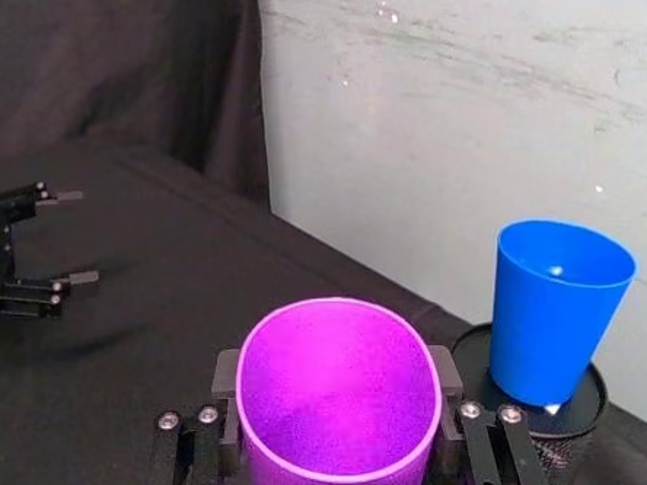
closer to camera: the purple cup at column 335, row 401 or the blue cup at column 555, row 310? Looks like the purple cup.
